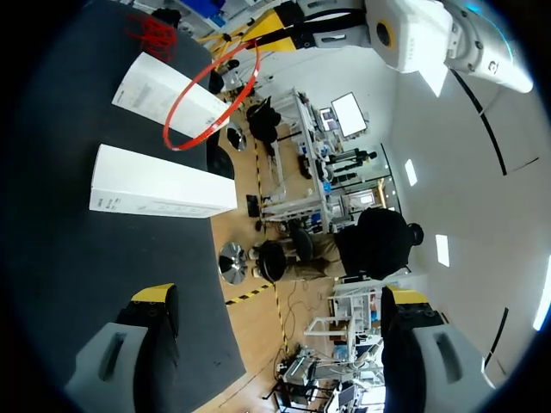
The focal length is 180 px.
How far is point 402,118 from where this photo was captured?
3.002 metres

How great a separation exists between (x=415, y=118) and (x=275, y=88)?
8.742 ft

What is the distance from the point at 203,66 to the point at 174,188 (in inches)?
21.87

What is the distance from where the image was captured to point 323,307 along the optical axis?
339.4cm

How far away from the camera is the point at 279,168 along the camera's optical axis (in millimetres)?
2412

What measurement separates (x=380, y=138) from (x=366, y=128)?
11.914 ft

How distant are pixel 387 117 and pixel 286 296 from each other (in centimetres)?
465.4

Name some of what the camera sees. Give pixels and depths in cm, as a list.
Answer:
- white box [164, 95]: 24.8 cm

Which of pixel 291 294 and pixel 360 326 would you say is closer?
pixel 291 294

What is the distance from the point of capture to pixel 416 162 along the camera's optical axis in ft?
10.139

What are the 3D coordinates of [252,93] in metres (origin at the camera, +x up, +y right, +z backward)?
(1.779, -0.417, -2.317)

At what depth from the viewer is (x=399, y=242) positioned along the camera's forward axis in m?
1.209

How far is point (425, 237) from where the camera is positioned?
3253mm

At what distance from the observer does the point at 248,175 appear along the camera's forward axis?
2.026 metres

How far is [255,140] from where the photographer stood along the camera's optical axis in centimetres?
232.6

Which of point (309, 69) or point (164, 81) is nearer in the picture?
point (164, 81)

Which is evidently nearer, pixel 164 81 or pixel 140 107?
pixel 164 81

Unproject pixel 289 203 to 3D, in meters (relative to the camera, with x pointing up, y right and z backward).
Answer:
(0.077, 0.101, -1.933)
